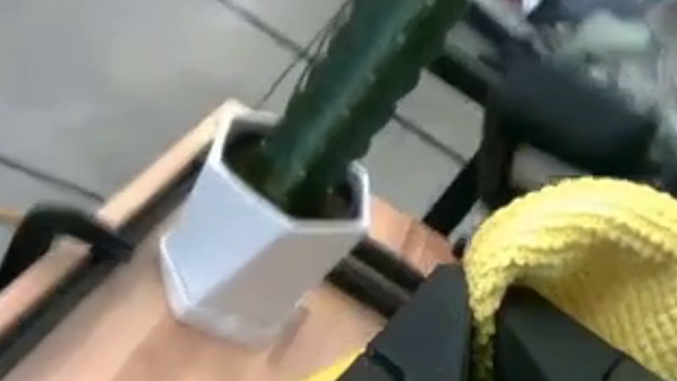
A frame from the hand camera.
**Not the pixel distance, the real one: how far is the point at (145, 122) from the point at (245, 57) in centimetres? Answer in a sentence.**
A straight line from the point at (145, 122) to the point at (245, 57) would be 65 cm long.

**From where this photo was taken, how far away is the point at (245, 57) in centimetres? Answer in a sentence.**
The point at (245, 57) is at a depth of 262 cm.

**Quick one: depth of the point at (288, 33) in centimetres? Answer in a sentence.**
In this image, the depth of the point at (288, 33) is roughly 292 cm.

**distance from the point at (576, 200) to the point at (288, 33) in centimetres? Answer in a sentence.**
Measured point to point, the point at (576, 200) and the point at (288, 33) are 290 cm apart.

